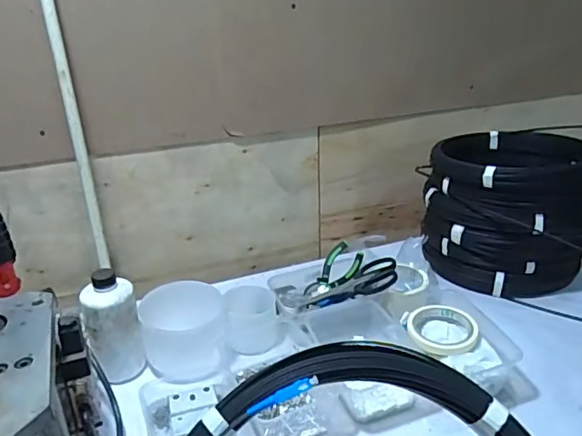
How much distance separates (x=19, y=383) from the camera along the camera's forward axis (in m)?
0.419

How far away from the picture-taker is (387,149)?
3.733 feet

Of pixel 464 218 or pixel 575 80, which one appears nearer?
pixel 464 218

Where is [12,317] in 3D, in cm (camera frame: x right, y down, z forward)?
(-28.1, 10.1, 51.7)

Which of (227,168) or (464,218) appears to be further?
(227,168)

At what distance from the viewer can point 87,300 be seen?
0.680 m

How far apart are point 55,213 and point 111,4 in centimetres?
37.4

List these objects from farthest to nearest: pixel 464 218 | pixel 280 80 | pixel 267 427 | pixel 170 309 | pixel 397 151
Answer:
pixel 397 151, pixel 280 80, pixel 464 218, pixel 170 309, pixel 267 427

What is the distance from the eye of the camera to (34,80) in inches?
32.84

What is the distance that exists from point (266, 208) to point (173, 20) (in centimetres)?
41.2

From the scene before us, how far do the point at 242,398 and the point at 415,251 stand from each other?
1.960ft

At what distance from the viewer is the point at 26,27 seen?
79.8cm

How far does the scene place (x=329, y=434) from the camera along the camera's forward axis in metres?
0.641

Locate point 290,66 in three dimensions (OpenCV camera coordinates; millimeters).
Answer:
(-1, -291, 986)

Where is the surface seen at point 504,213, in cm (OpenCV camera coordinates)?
(33.9, -0.7, 81.7)

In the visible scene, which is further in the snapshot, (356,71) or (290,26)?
(356,71)

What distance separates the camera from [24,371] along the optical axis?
0.436 m

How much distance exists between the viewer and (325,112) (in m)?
1.055

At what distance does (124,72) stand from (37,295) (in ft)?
1.531

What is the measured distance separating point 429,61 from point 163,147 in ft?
1.938

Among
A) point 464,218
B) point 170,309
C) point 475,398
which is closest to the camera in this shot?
point 475,398

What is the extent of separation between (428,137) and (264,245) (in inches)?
17.30

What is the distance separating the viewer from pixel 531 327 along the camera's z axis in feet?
2.607
